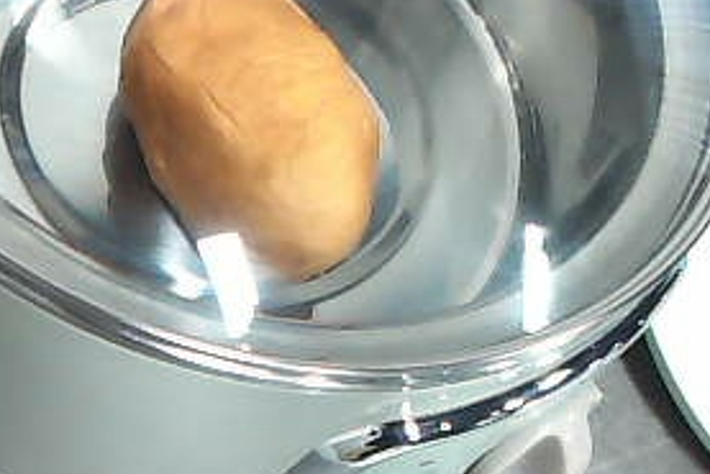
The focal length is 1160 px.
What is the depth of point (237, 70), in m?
0.297
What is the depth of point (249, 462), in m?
0.255
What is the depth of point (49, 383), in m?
0.239
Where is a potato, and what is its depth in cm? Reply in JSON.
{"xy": [249, 111], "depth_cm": 29.4}
